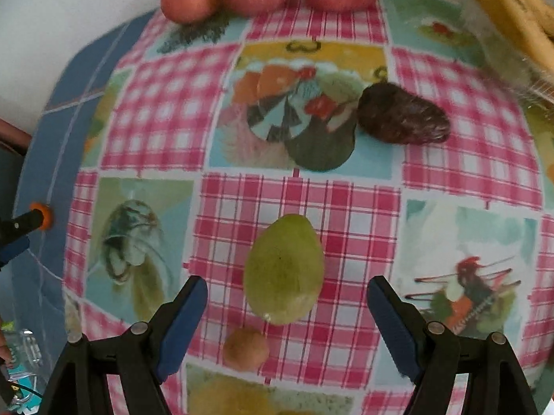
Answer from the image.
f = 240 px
Operator: Width across the green pear, please.
Robot: ~3.7 centimetres
Operator: What's the overall length of the green pear?
Robot: ~5.2 centimetres
Operator: How far is the green pear at (283, 269) to the small brown fruit at (246, 348)?
Robot: ~5.1 centimetres
Operator: From this vantage point, how far off is the dark fruit at (404, 116)?
Robot: ~10.4 centimetres
